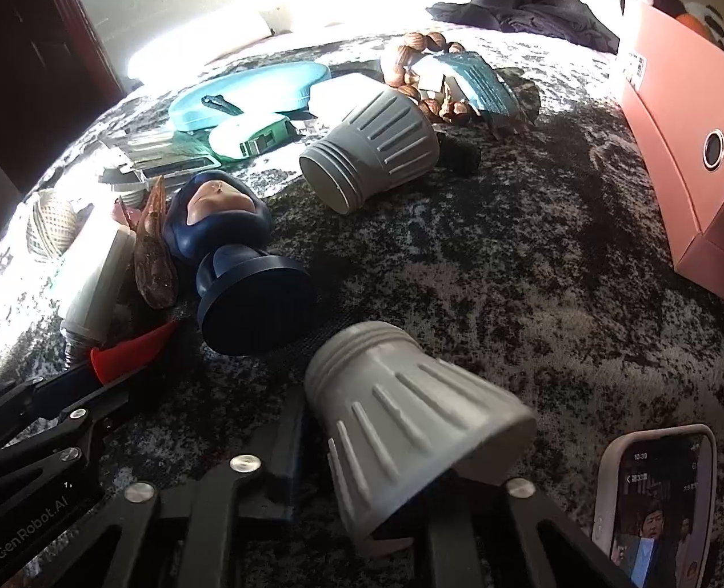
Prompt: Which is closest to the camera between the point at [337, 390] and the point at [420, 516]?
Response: point at [420, 516]

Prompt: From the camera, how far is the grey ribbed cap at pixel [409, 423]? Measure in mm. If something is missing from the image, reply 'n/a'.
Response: 77

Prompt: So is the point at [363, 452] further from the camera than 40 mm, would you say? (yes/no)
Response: yes

